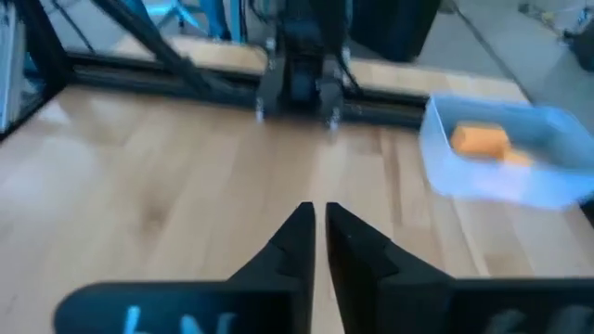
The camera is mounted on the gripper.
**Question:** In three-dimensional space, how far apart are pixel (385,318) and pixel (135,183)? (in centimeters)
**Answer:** About 34.0 centimetres

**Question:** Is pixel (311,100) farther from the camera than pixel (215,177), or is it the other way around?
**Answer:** Pixel (311,100)

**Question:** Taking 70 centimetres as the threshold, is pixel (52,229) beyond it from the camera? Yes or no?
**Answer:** No

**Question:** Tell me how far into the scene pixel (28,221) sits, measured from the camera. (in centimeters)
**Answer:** About 29.5 centimetres

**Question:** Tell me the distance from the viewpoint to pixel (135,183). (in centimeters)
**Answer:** About 33.7 centimetres

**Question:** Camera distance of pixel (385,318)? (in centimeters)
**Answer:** About 6.1 centimetres

